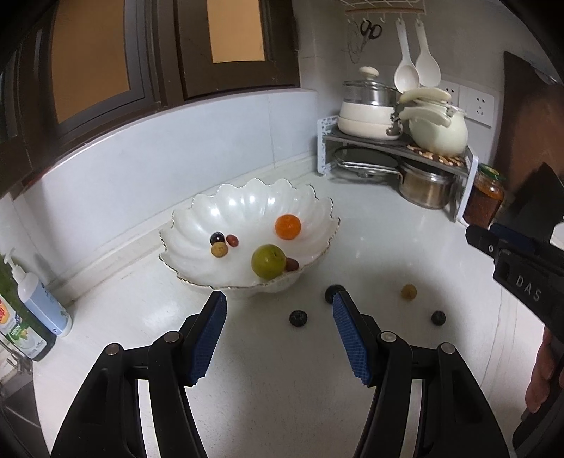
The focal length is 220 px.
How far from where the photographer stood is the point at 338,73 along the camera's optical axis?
51.3 cm

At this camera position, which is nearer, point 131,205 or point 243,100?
point 131,205

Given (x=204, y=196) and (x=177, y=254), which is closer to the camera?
(x=177, y=254)

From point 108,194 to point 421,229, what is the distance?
61.2 centimetres

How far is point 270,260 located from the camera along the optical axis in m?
0.285

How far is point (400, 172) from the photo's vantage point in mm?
458

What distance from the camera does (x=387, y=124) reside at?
0.410m

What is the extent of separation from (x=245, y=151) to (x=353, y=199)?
275 millimetres

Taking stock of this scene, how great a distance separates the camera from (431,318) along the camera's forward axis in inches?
8.93

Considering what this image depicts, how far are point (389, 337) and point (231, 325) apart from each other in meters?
0.231

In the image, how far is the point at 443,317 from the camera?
0.709 ft

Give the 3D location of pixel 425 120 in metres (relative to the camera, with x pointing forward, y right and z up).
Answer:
(0.339, 0.317, 0.258)

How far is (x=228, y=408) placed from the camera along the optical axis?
0.176 m

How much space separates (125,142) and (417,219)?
0.599 meters

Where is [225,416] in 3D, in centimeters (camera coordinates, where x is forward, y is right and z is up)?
(16.7, -5.8, -18.8)

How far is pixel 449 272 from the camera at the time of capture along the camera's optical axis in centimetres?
28.7

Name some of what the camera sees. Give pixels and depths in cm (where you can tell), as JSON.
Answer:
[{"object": "white scalloped bowl", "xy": [197, 226], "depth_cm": 39.0}, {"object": "dark berry", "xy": [331, 291]}, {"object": "green fruit", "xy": [268, 261], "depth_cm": 28.5}, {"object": "small yellow fruit", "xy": [409, 291], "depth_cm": 25.5}]
